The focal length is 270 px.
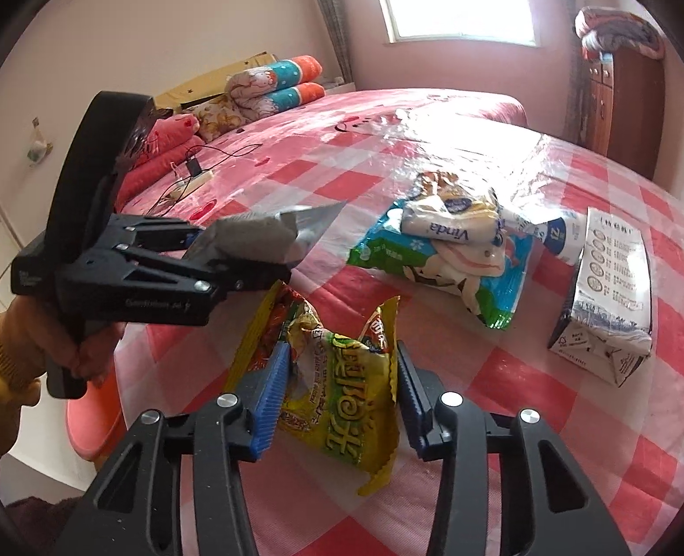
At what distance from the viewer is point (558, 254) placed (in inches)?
5.05

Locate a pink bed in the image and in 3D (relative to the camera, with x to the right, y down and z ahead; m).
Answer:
(384, 108), at (0.174, -0.702, 0.953)

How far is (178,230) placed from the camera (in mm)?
173

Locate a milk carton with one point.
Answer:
(605, 306)

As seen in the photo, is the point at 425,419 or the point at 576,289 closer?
the point at 425,419

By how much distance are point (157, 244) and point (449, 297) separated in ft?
0.660

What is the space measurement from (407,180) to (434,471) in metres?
0.249

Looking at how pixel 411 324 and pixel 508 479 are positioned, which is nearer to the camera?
pixel 508 479

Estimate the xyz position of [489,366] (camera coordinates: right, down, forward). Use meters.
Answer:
(0.075, 0.045, 0.118)

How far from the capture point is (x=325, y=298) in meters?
0.176

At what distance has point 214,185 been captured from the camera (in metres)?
0.766

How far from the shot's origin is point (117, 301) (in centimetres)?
8.7

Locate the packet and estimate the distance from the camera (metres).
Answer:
(271,235), 0.126 metres

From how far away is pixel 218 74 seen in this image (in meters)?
1.647

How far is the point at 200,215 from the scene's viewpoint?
0.613 m

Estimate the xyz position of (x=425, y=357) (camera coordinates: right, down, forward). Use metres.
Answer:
(0.044, 0.041, 0.132)

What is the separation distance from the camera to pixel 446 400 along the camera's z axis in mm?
72

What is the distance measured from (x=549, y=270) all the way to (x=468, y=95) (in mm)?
1382

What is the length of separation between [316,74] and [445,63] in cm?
117.5

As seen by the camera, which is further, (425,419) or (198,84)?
(198,84)

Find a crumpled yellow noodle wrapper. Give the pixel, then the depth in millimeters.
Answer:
(341, 385), 102 millimeters
